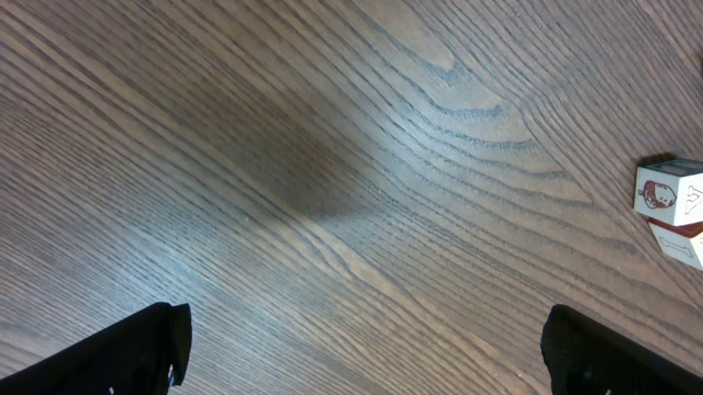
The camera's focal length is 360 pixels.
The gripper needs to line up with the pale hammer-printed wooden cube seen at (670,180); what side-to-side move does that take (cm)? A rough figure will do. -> It's 19 cm to the right.
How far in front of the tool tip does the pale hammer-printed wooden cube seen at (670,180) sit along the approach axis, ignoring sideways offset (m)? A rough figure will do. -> I'd say 0.12 m.
